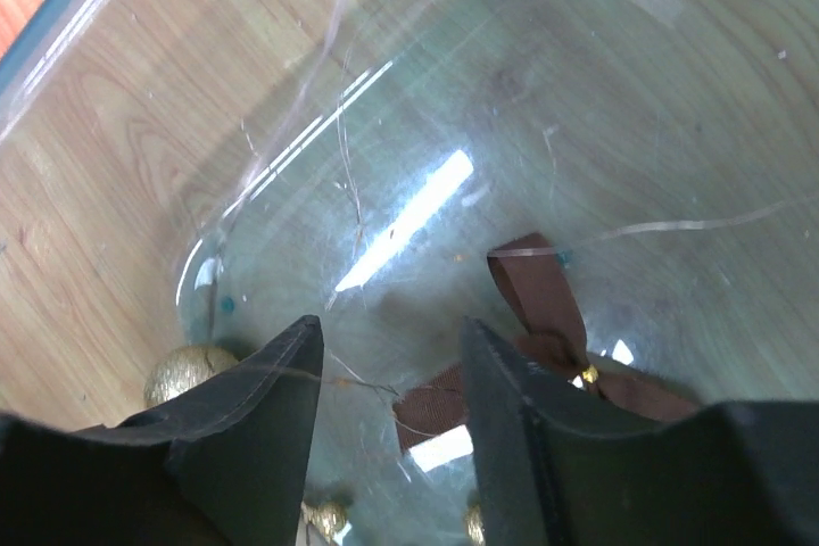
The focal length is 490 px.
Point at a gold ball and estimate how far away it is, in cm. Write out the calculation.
Pixel: (182, 370)
Endpoints: (143, 390), (224, 347)
Span in the image = sqrt((224 - 143)**2 + (390 - 347)**2) = 92 px
Physical span ~ 3.3 cm
Depth = focal length * physical span / span in the image = 490 * 3.3 / 92 = 17.6 cm
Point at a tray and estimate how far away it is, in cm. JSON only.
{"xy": [597, 114], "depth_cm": 16.3}
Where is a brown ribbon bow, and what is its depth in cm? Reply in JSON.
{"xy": [535, 302], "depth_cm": 15.8}
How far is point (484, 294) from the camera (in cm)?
17.8
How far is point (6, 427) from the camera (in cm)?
3.4
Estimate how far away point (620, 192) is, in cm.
16.3
